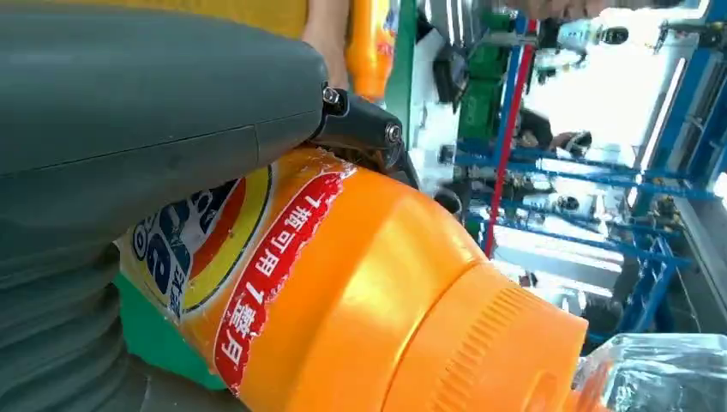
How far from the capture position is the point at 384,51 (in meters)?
0.549

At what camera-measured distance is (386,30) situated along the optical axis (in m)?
0.539
